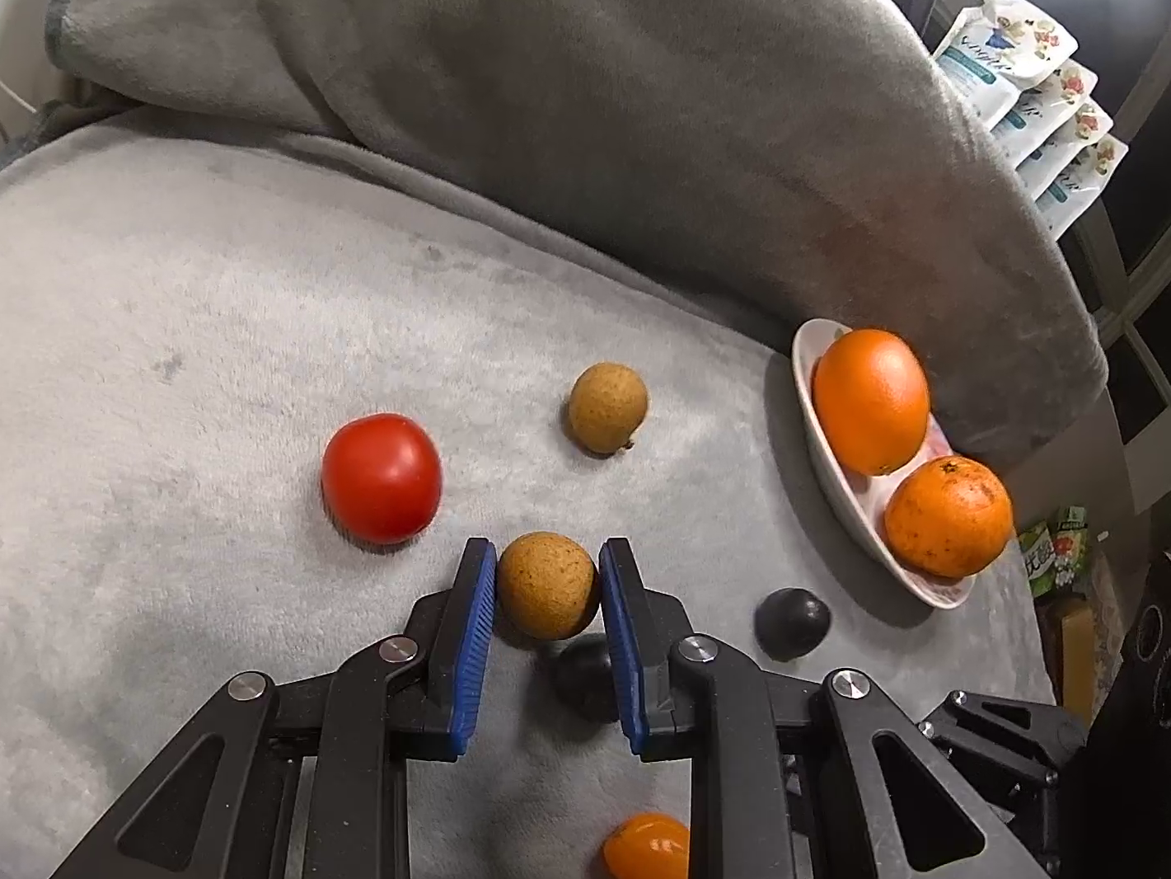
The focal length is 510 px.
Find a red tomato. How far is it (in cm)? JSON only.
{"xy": [381, 477], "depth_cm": 11.5}
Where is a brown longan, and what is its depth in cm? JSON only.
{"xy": [546, 594], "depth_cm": 11.6}
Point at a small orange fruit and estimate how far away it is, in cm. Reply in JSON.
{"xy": [648, 854], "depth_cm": 9.0}
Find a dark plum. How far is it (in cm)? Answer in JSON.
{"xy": [587, 671], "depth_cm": 11.5}
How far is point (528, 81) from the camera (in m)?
0.17
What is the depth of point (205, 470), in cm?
11.4
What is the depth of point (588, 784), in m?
0.11
